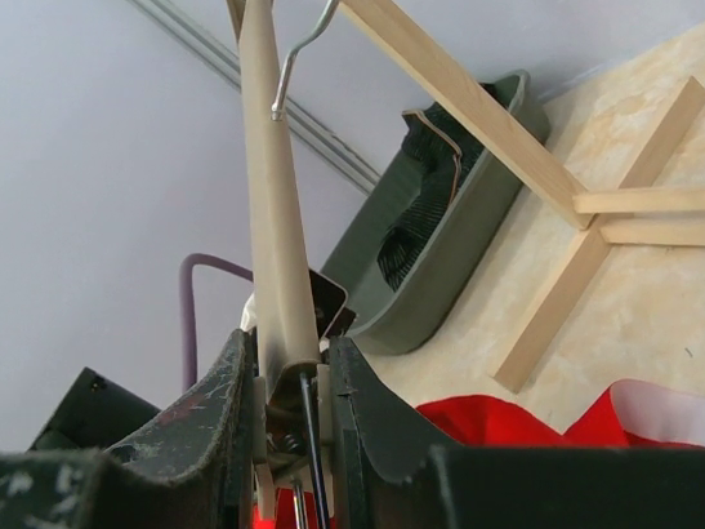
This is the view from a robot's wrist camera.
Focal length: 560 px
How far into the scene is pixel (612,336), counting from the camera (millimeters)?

360 millimeters

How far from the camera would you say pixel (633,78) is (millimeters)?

539 millimeters

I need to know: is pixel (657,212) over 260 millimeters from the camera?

Yes

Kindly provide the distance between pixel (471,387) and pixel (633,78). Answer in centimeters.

33.7 centimeters

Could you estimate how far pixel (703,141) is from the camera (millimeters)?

408 millimeters

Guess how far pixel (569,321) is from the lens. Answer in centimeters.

40.0 centimeters

